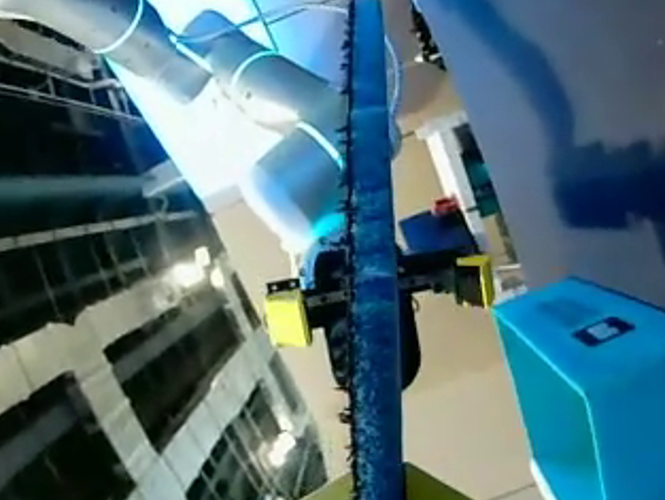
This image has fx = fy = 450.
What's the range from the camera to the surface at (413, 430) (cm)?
251.7 centimeters
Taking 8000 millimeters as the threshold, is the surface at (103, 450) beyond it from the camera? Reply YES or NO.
NO
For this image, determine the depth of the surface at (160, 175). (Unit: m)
6.216 meters
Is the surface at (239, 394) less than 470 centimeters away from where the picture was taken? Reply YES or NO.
NO
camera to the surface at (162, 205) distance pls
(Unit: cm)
632.9 centimeters
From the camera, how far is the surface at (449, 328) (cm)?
250.5 centimeters
